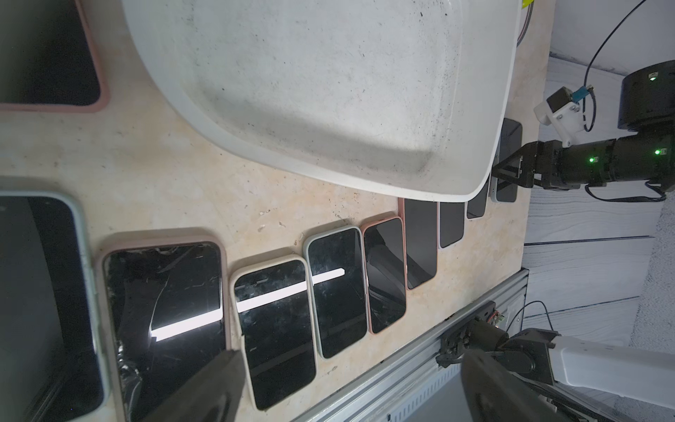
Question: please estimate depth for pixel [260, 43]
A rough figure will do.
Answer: Depth: 193 millimetres.

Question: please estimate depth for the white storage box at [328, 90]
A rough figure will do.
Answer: Depth: 234 millimetres.

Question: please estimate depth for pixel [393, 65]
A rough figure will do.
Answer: Depth: 275 millimetres.

